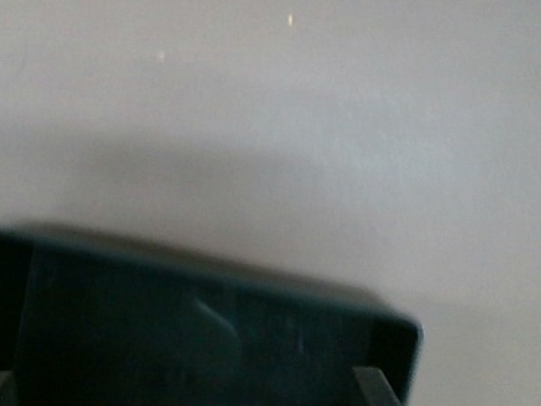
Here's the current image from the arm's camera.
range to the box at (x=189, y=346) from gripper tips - 339 mm
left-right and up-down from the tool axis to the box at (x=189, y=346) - 14 mm left, 128 mm down
